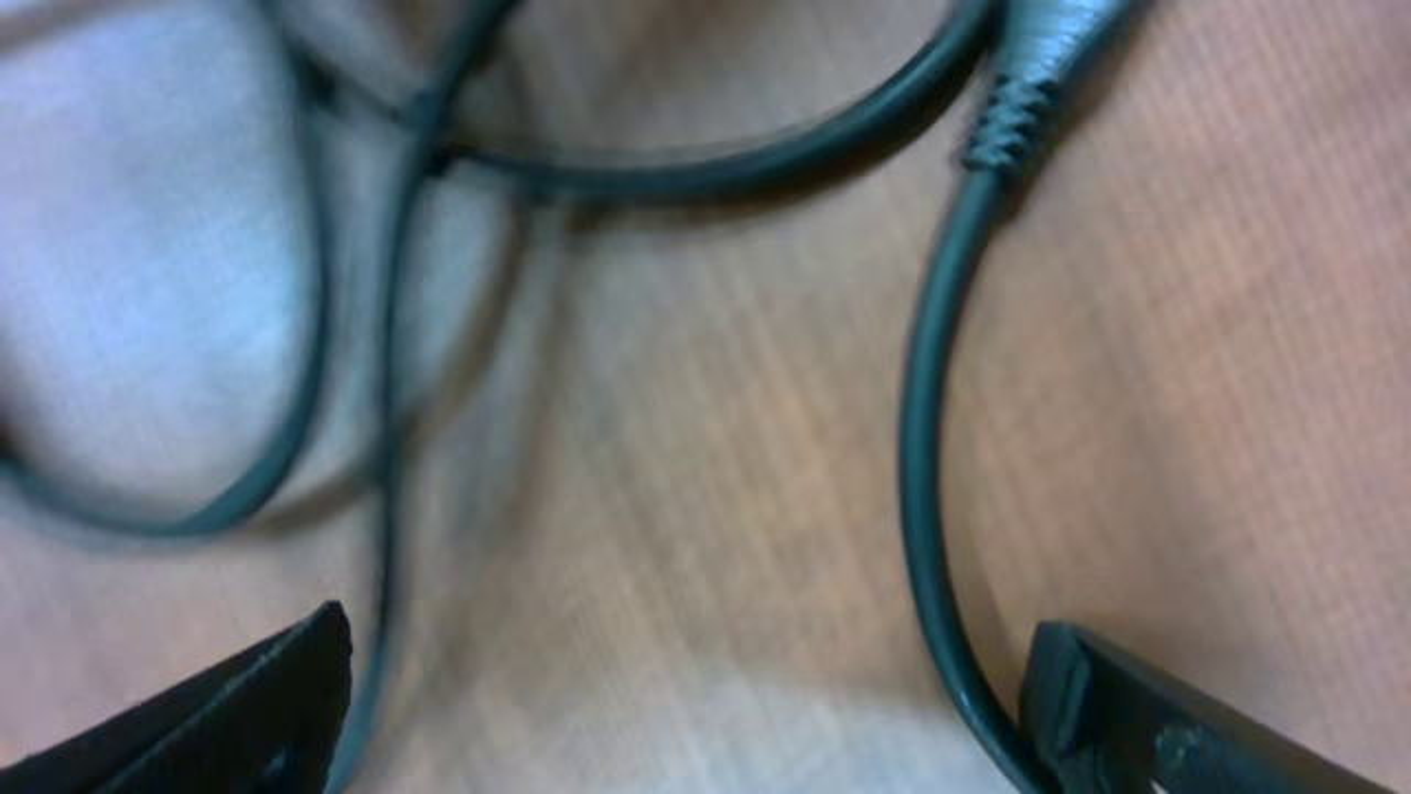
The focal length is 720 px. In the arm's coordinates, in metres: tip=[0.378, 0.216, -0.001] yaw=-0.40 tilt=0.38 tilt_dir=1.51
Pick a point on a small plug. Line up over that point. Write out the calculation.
Small plug: at (1061, 36)
Where the gripper would land: (705, 630)
Gap right in the picture ≈ 0.045 m
Gap up in the picture ≈ 0.080 m
Picture right, in the arm's axes = (cos(yaw), sin(yaw)) = (cos(-0.40), sin(-0.40)) = (0.921, -0.389)
Picture up, in the arm's axes = (-sin(yaw), cos(yaw)) = (0.389, 0.921)
Move = gap right × picture right + gap up × picture up = 0.045 × (0.921, -0.389) + 0.080 × (0.389, 0.921) = (0.073, 0.056) m
New position = tip + move = (0.378, 0.216) + (0.073, 0.056) = (0.451, 0.272) m
Length of the move = √(0.073² + 0.056²) = 0.092 m
Lined up to begin with (within 0.02 m)? 0.092 ≥ 0.02, so no
